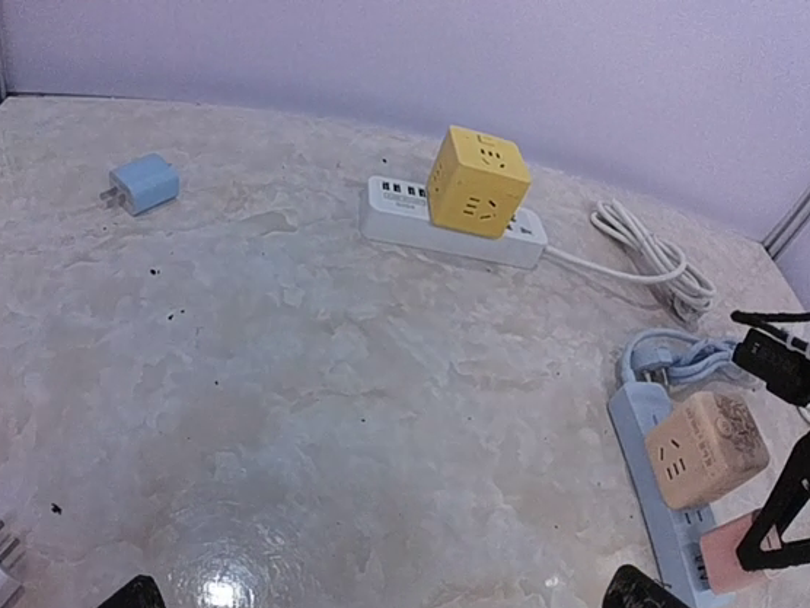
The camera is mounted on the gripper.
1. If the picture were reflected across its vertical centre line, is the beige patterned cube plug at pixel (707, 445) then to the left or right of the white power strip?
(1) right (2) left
2
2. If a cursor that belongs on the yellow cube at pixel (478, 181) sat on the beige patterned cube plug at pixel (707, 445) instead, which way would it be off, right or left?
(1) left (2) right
2
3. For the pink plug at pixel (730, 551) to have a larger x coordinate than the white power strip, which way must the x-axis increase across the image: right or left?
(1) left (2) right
2
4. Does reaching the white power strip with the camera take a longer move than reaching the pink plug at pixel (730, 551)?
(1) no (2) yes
2
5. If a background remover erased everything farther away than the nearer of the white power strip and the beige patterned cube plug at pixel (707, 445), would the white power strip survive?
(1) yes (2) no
2
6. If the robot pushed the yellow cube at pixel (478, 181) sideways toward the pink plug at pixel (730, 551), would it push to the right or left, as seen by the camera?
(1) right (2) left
1
